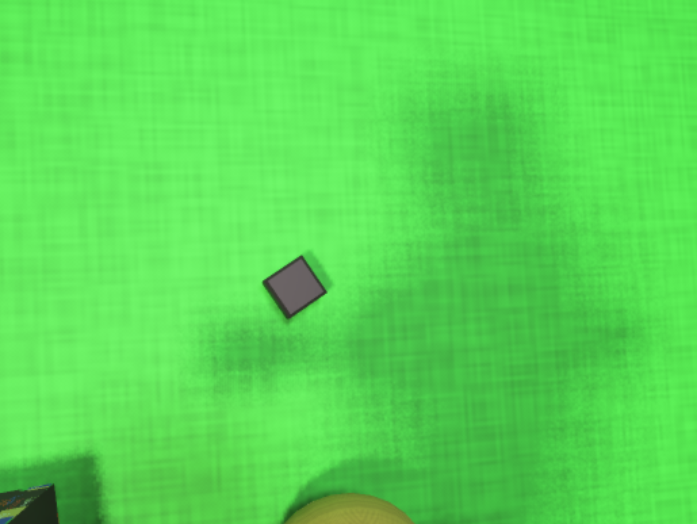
Question: Measure pixel (23, 26) to the cube at (294, 287), straight line.
Answer: 151 millimetres

Question: Measure the straight-line distance from pixel (229, 202) to pixel (279, 198).
Answer: 21 millimetres

Question: Checking: how far is pixel (571, 221) from my camera right now?
Answer: 309 millimetres

Question: What's the camera depth reading for the cube at (294, 287)?
Answer: 267 millimetres

Question: Camera distance of pixel (440, 308)?
Answer: 295 millimetres

